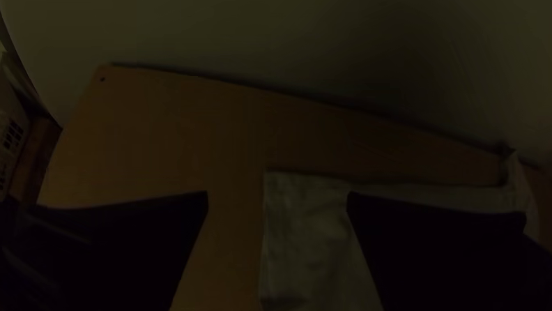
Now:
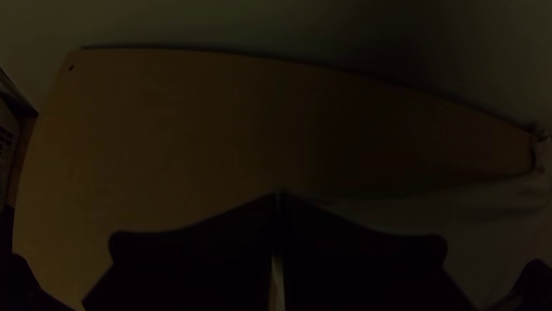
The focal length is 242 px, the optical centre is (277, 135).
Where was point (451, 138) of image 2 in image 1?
[413, 158]
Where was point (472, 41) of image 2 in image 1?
[433, 77]
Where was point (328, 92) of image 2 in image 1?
[310, 118]
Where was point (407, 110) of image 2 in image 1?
[374, 134]
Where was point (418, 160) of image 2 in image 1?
[380, 173]
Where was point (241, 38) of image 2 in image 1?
[246, 72]
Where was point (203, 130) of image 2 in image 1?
[214, 140]
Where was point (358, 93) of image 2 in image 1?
[334, 120]
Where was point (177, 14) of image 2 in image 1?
[197, 48]
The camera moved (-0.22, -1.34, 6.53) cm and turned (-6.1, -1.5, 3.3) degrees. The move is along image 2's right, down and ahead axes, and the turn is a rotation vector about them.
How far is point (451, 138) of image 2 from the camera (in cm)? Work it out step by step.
Same point in image 1: (413, 158)
Lens distortion: too large to triangulate
Estimated depth ≈ 21.1 cm
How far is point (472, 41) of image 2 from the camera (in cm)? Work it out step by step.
Same point in image 1: (433, 77)
Lens distortion: too large to triangulate
Estimated depth ≈ 17.4 cm
